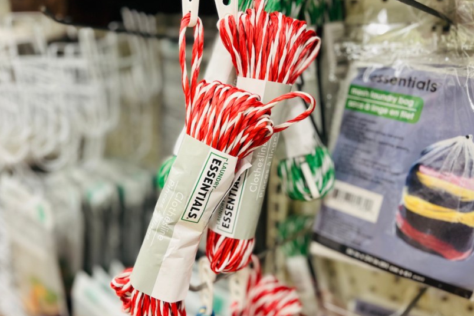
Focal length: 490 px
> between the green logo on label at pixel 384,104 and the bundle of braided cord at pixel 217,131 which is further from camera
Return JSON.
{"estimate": "green logo on label"}
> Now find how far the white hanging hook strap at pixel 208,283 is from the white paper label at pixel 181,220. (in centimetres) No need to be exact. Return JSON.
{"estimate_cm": 10}
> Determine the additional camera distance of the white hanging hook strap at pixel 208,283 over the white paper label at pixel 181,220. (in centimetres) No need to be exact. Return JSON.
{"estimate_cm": 7}
